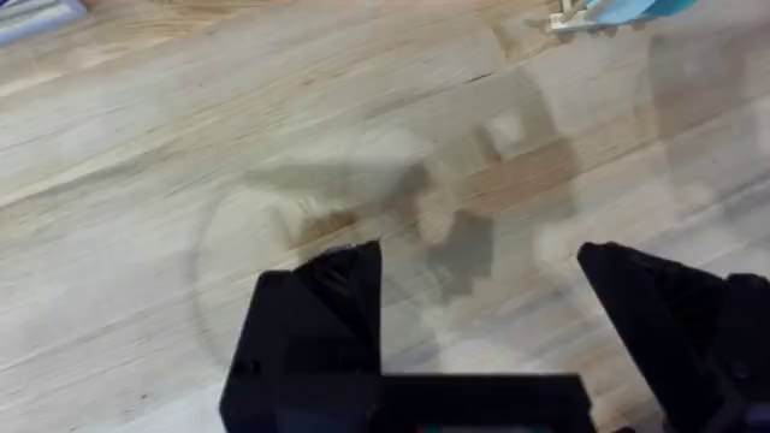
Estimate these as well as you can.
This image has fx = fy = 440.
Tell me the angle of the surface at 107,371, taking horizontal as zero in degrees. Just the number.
0
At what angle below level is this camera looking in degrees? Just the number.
82
